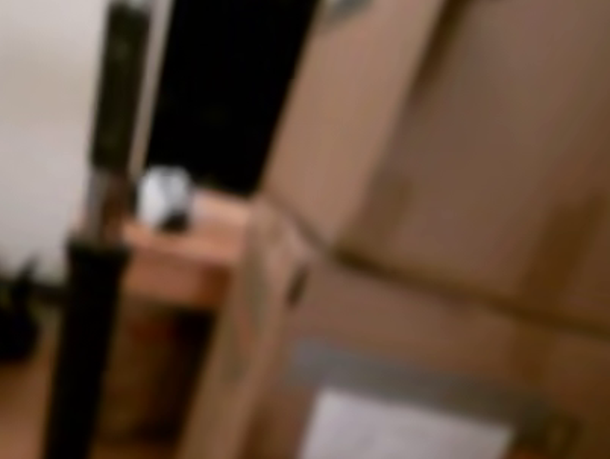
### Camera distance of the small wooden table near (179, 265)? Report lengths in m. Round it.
0.87 m

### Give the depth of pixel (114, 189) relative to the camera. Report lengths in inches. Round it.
11 in

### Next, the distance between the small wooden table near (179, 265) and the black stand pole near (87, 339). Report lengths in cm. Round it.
57 cm

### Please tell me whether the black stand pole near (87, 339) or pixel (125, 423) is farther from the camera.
pixel (125, 423)

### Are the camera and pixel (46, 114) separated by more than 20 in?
yes

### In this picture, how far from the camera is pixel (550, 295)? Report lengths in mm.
543 mm

